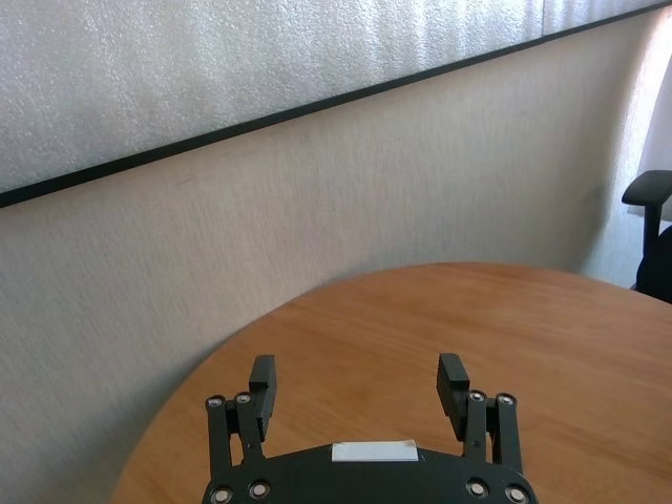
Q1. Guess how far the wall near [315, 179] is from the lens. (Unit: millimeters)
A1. 547 mm.

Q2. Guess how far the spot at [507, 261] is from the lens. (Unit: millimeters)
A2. 927 mm.

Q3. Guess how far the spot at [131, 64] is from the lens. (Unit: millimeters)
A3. 365 mm.

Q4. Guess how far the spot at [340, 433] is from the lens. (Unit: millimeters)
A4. 371 mm.

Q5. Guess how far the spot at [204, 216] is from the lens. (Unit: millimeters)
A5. 468 mm.

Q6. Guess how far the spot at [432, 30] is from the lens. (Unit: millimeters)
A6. 561 mm.

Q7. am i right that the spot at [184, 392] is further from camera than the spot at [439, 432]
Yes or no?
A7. Yes.

